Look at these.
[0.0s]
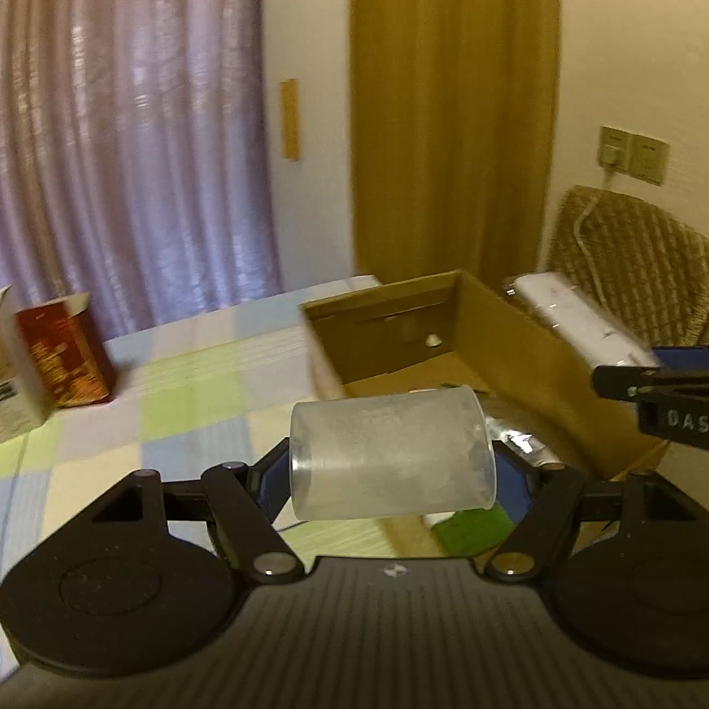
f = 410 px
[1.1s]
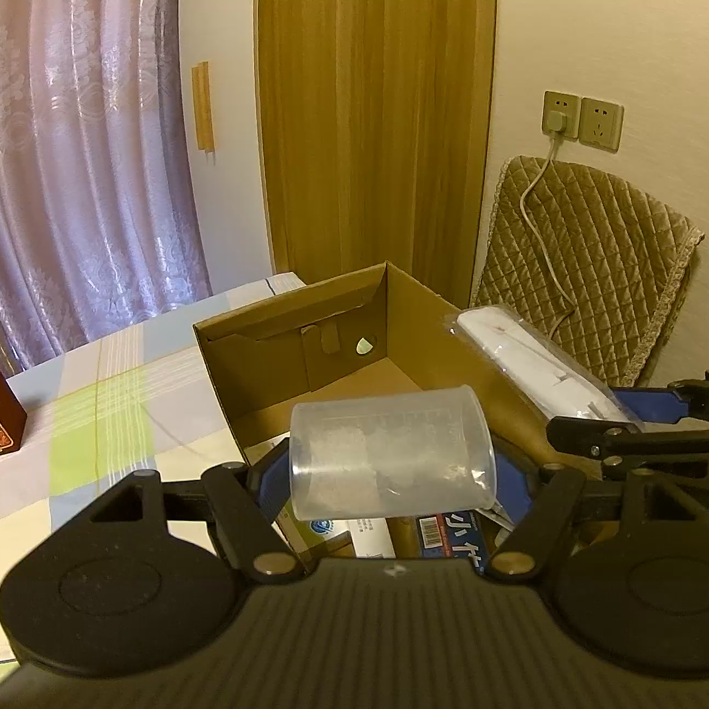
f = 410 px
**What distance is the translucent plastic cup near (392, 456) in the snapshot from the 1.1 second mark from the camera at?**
~5.1 inches

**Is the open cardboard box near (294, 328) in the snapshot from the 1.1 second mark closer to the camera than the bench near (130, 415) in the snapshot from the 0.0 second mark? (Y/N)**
Y

